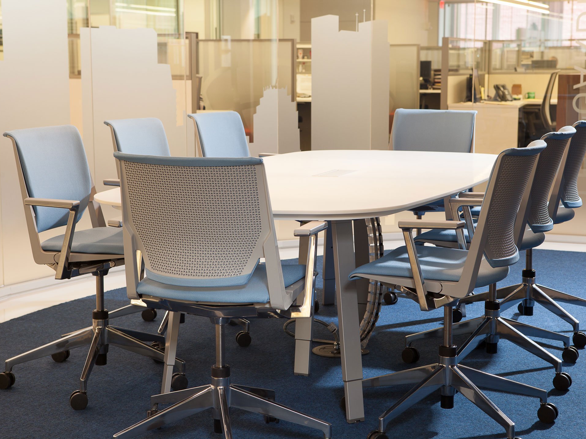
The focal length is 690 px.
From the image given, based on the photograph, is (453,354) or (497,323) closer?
(453,354)

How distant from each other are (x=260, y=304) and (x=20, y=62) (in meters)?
3.01

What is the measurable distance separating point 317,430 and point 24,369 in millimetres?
1506

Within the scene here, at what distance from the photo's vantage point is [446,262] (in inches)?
105

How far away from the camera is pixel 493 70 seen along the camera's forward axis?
232 inches

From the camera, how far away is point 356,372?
266cm

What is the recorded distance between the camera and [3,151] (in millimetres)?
4377

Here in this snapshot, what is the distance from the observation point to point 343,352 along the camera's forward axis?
2.65 meters

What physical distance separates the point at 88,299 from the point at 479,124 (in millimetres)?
3651

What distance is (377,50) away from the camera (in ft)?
19.1

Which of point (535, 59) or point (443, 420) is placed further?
point (535, 59)

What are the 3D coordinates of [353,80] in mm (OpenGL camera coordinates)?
(514, 1188, -5842)

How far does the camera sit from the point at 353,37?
5.81 metres

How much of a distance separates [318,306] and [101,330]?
143 centimetres

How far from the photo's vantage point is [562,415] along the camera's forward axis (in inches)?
106

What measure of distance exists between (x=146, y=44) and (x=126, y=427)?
129 inches

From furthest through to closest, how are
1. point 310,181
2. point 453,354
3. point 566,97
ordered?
point 566,97, point 310,181, point 453,354

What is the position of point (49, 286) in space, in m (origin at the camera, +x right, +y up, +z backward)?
(-1.66, -0.46, -4.70)

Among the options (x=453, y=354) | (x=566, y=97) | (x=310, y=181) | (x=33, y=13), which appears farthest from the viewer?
(x=566, y=97)

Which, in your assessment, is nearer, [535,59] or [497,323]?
[497,323]

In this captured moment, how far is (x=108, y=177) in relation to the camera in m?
4.99

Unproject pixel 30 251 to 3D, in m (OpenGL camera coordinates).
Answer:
(-1.77, -0.21, -4.64)

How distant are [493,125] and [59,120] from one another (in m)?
3.61
